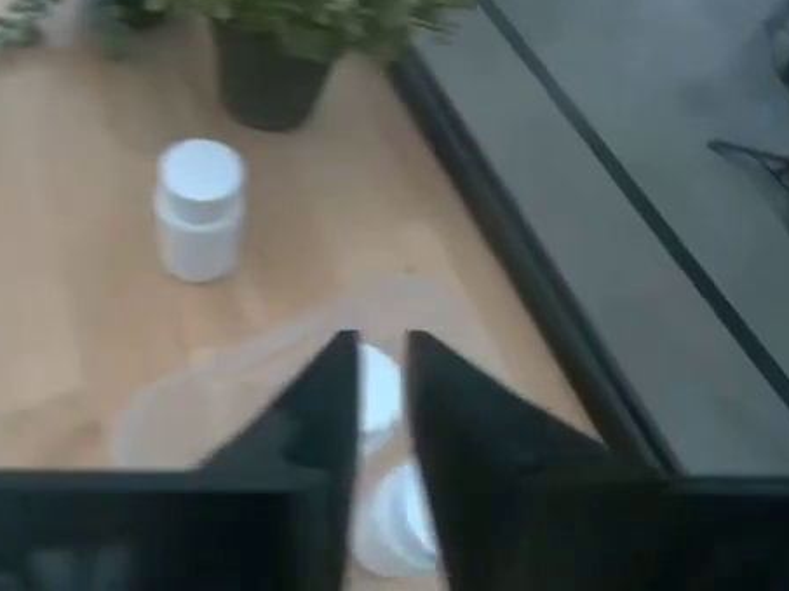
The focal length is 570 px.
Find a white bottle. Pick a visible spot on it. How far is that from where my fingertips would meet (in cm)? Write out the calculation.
Where the fingertips would meet: at (378, 374), depth ≈ 10.9 cm
White bottle: at (197, 196), depth ≈ 24.5 cm
Forward = object depth - fingertip depth = 24.5 - 10.9 = 13.6 cm
Right of the fingertips ≈ -6.5 cm
Down from the fingertips ≈ -5.4 cm
Distance = √(forward² + right² + down²) = √(13.6² + (-6.5)² + (-5.4)²) = 16.0 cm
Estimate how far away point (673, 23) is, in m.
2.251
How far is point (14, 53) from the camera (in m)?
0.351
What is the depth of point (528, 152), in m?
1.727
